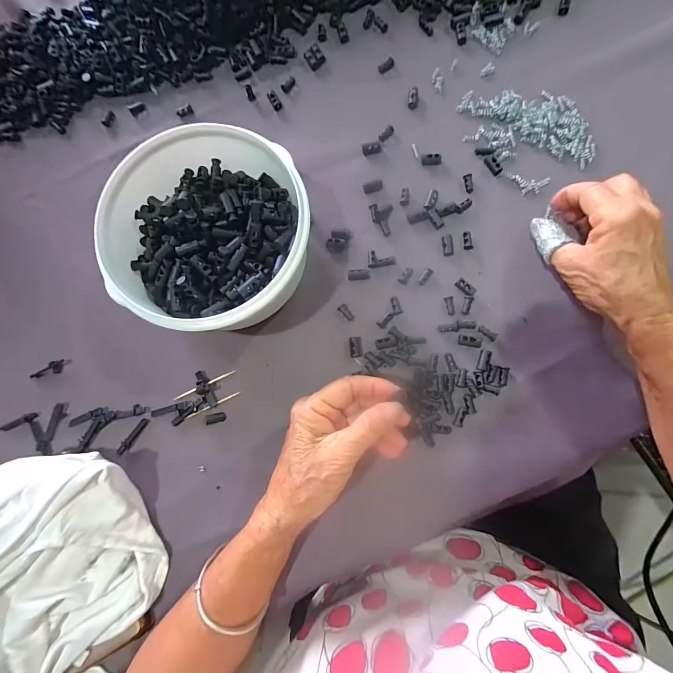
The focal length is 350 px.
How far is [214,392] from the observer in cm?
31.4

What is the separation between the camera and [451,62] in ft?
1.145

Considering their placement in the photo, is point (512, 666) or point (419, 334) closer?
point (512, 666)

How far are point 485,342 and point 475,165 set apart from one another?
0.171 metres

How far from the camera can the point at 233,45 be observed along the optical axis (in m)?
0.362

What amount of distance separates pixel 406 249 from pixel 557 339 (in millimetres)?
156

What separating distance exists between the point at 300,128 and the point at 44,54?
0.276m

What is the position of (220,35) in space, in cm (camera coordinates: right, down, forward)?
(-12.0, -31.0, 35.7)

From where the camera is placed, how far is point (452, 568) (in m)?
0.314

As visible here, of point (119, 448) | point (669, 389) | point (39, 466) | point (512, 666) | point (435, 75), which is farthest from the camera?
point (435, 75)

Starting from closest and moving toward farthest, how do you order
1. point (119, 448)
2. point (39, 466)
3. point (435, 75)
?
1. point (39, 466)
2. point (119, 448)
3. point (435, 75)

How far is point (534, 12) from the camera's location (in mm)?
350

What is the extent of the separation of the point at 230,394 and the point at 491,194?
30.8 cm

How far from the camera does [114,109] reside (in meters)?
0.362

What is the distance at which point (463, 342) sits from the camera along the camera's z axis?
304 mm

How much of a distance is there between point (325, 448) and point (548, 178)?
317mm

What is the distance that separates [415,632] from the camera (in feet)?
0.853

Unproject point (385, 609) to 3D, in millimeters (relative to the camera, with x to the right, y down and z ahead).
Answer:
(40, 223, 282)

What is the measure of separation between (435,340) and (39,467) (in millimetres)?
336

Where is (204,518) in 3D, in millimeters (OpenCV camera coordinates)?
(-114, 158, 300)

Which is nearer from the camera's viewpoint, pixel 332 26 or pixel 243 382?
pixel 243 382

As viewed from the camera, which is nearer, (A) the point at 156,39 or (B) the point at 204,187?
(B) the point at 204,187

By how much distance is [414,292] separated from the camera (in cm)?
31.7
